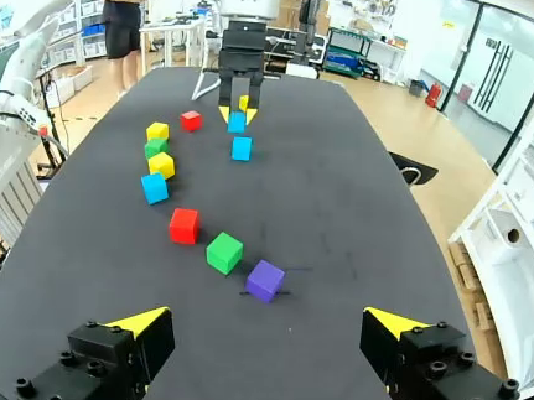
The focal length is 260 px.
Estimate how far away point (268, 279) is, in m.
0.265
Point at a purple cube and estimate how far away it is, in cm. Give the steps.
Location: (264, 281)
Endpoints: (250, 272), (278, 289)
Span in the image = √((278 − 250)² + (289 − 272)²) = 33 px
Actual span ≈ 3.3 cm
Depth = focal length × actual span ÷ span in the image = 260 × 3.3 ÷ 33 = 26.0 cm
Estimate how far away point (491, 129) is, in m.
2.564
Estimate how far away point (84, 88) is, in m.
2.388
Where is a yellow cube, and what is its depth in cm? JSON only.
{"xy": [160, 164], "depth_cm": 36.2}
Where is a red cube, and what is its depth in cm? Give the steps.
Location: (185, 223)
Endpoints: (182, 242), (186, 209)
Span in the image = √((186 − 182)² + (242 − 209)²) = 33 px
Actual span ≈ 4.1 cm
Depth = focal length × actual span ÷ span in the image = 260 × 4.1 ÷ 33 = 32.3 cm
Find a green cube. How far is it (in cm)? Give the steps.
Location: (223, 253)
Endpoints: (211, 266), (237, 240)
Span in the image = √((237 − 211)² + (266 − 240)²) = 37 px
Actual span ≈ 4.2 cm
Depth = focal length × actual span ÷ span in the image = 260 × 4.2 ÷ 37 = 29.5 cm
